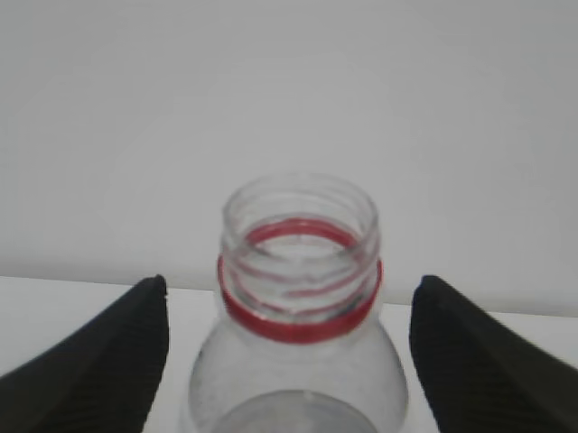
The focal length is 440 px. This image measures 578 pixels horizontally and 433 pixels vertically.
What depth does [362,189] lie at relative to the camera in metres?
0.33

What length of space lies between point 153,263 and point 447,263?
249mm

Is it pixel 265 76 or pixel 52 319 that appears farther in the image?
pixel 52 319

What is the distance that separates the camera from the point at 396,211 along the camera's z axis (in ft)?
1.11

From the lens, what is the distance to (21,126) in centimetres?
32.6

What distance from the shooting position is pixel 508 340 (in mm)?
83

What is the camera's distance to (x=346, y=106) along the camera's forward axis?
0.30 metres

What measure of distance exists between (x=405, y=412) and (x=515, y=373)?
24.4cm

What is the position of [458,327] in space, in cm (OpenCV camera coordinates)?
(3.4, 2.6, 9.0)

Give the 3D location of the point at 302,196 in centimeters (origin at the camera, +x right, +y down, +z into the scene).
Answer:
(0.9, -0.3, 34.1)

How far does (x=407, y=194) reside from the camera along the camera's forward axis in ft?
1.08

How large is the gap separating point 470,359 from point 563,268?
328 mm

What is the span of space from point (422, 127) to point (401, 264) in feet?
0.40

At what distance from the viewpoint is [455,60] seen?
0.28 metres

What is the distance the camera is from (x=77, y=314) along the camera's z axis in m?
0.36

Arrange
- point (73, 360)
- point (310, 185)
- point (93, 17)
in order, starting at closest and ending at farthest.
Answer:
point (73, 360) < point (93, 17) < point (310, 185)

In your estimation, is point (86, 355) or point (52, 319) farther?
point (52, 319)

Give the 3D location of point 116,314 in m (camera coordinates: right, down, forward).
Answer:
(-0.036, 0.024, 0.093)

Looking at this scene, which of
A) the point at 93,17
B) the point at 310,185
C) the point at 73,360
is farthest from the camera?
the point at 310,185

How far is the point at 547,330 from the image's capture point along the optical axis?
34.5 cm

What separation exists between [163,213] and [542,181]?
0.29 m

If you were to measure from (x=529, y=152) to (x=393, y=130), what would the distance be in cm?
9.4

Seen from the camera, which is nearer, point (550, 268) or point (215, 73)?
point (215, 73)
